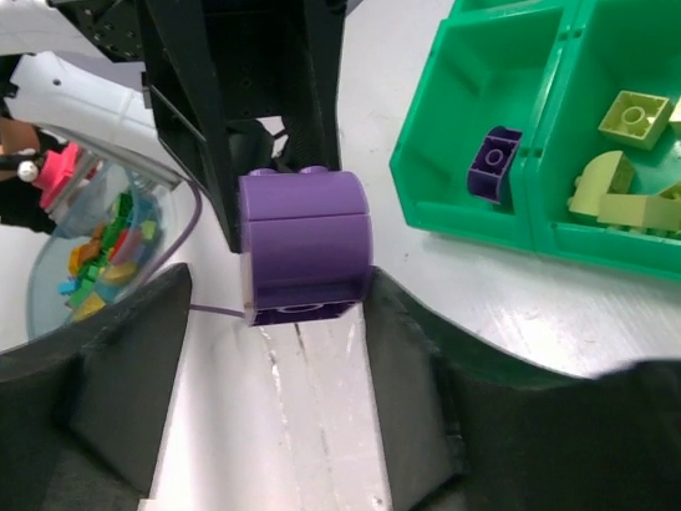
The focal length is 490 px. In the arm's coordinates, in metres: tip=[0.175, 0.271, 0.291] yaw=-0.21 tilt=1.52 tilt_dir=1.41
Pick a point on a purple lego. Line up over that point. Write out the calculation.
Purple lego: pixel (496, 162)
Going straight down, the gripper lands at: (590, 424)
Gap right in the image ≈ 0.006 m, ignoring height (the point only appears left of the landing spot because of the viewpoint)
Gap up in the image ≈ 0.191 m
Image right, in the arm's axes = (cos(yaw), sin(yaw)) = (cos(-0.21), sin(-0.21)) = (0.978, -0.208)
Image up, in the arm's axes = (-sin(yaw), cos(yaw)) = (0.208, 0.978)
Move = gap right × image right + gap up × image up = 0.006 × (0.978, -0.208) + 0.191 × (0.208, 0.978) = (0.046, 0.186) m
Goal = tip + move = (0.175, 0.271) + (0.046, 0.186) = (0.221, 0.457) m
Length of the move = √(0.046² + 0.186²) = 0.192 m
Lined up before moving (within 0.02 m)? 0.192 ≥ 0.02, so no
